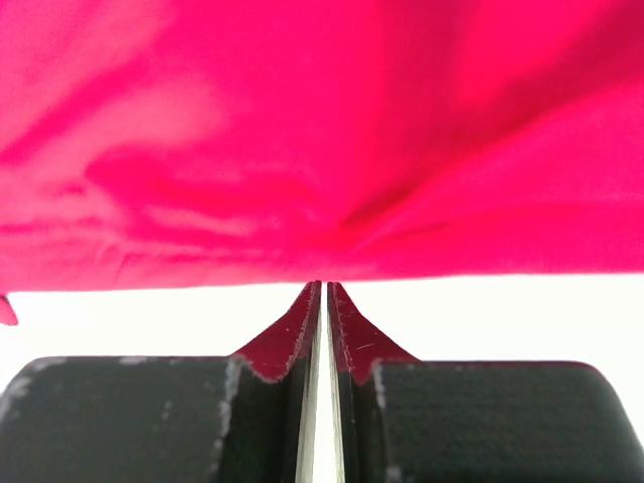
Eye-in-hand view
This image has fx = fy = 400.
Checking: how far is point 309,249 from my camera right now?
(A) 18.0 cm (B) 32.2 cm
(A) 18.0 cm
What's the z-distance of point 455,130 from the camera?
(A) 13.1 cm (B) 25.4 cm
(A) 13.1 cm
Does point 236,234 appear closer to the camera than point 591,106 in this picture?
(A) Yes (B) No
(B) No
How much distance separates the camera from point 622,206?
(A) 26.8 cm (B) 118.3 cm (C) 56.3 cm (D) 12.8 cm
(D) 12.8 cm
does point 65,26 sit further than 36 cm away from the lens
(A) Yes (B) No
(B) No
Distance of point 591,106 relative to point 236,234?
(A) 10.2 cm (B) 21.1 cm (C) 14.6 cm
(C) 14.6 cm
Give me the range from the camera to point 423,237.
(A) 32.1 cm (B) 15.8 cm (C) 7.8 cm
(B) 15.8 cm
Can you estimate how far point 65,26 is from point 309,249?
(A) 13.0 cm (B) 6.2 cm (C) 27.1 cm
(A) 13.0 cm
